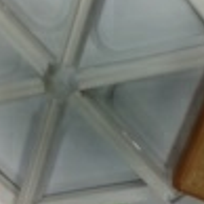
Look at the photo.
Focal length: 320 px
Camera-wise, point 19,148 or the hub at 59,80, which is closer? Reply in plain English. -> Out of point 19,148 and the hub at 59,80, closest to the camera is the hub at 59,80.
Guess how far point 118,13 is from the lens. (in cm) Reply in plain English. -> The range from the camera to point 118,13 is 17.0 centimetres.
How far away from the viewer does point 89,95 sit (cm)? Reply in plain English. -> From the viewpoint of this photo, point 89,95 is 17.4 centimetres away.
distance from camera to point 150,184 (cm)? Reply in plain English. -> Point 150,184 sits 17.8 centimetres from the camera.
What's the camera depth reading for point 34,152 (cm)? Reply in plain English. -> From the lens, point 34,152 is about 17.7 centimetres away.
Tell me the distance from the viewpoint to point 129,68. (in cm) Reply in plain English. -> Point 129,68 is at a depth of 16.3 centimetres.
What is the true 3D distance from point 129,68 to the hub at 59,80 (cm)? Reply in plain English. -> As the crow flies, point 129,68 to the hub at 59,80 is 3.6 centimetres.
